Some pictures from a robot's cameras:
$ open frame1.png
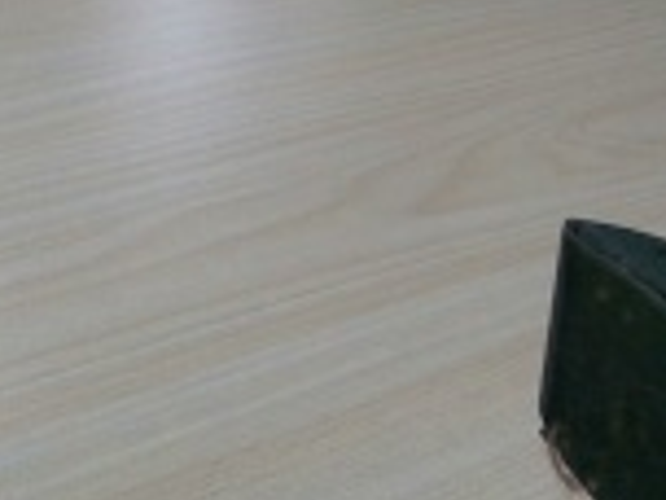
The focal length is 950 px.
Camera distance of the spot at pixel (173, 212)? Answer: 257 millimetres from the camera.
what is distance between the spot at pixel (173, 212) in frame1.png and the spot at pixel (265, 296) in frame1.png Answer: approx 43 millimetres
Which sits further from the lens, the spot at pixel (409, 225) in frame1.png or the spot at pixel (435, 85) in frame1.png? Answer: The spot at pixel (435, 85) in frame1.png is the farther one.
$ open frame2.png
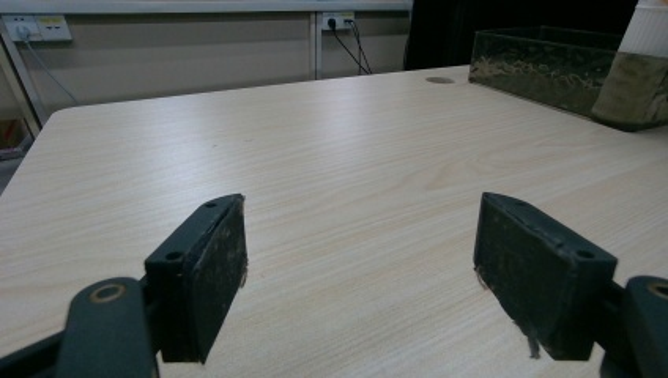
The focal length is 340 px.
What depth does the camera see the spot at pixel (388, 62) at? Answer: Its depth is about 1866 millimetres.
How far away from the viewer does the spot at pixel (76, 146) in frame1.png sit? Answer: 281 millimetres, roughly.
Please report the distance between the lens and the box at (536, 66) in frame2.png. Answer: Approximately 462 millimetres.
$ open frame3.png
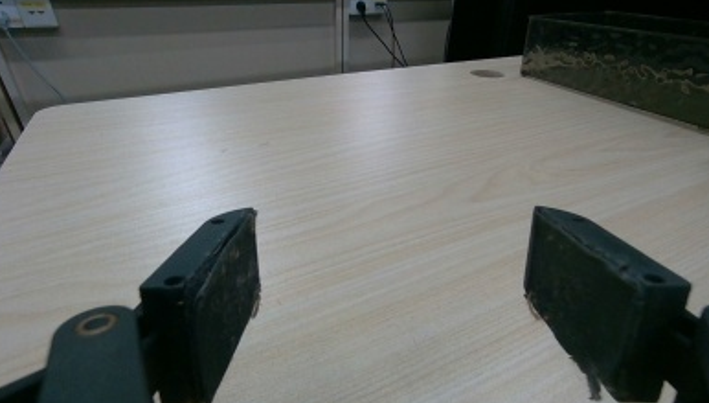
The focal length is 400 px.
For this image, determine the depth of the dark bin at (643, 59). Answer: Estimated at 412 millimetres.
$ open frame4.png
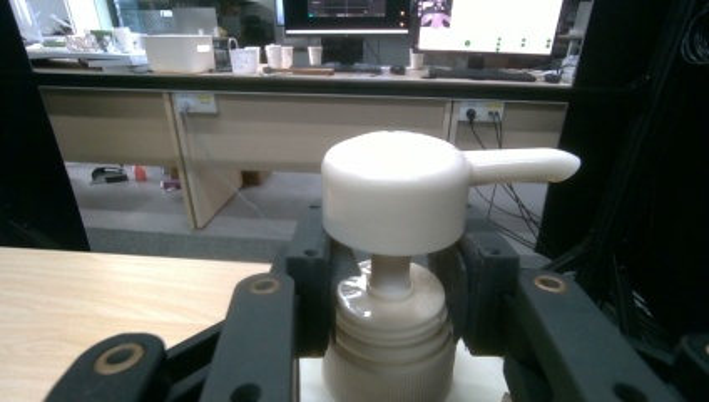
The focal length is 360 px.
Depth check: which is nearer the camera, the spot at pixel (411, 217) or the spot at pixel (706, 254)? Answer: I'd say the spot at pixel (411, 217).
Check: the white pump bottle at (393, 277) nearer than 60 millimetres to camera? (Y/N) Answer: N
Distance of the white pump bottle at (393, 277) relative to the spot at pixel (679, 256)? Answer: approx 1285 millimetres
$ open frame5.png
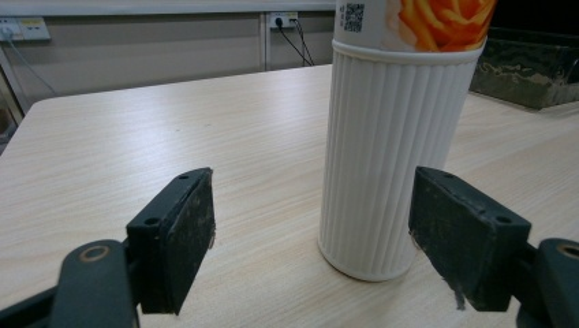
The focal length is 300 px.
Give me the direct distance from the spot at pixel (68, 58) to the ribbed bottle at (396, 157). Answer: Around 1551 millimetres.
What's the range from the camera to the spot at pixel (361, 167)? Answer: 134 millimetres, roughly.
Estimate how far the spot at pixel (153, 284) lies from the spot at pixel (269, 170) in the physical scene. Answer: About 191 millimetres apart.
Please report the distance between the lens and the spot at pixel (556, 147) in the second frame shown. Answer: It's 348 millimetres away.
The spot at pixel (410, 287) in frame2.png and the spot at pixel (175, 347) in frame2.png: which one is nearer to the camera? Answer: The spot at pixel (175, 347) in frame2.png is in front.
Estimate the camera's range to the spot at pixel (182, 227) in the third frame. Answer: Around 231 millimetres.
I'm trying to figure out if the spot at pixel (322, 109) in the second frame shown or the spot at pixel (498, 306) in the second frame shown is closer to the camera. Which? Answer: Going with the spot at pixel (498, 306) in the second frame shown.
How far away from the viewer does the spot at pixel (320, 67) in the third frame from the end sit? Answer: 1665 millimetres or so.
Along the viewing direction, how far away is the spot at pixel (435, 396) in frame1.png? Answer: Approximately 211 millimetres.
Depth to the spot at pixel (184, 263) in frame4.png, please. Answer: Maybe 487 millimetres.
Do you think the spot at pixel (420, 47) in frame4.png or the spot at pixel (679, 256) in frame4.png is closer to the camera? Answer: It's the spot at pixel (679, 256) in frame4.png.
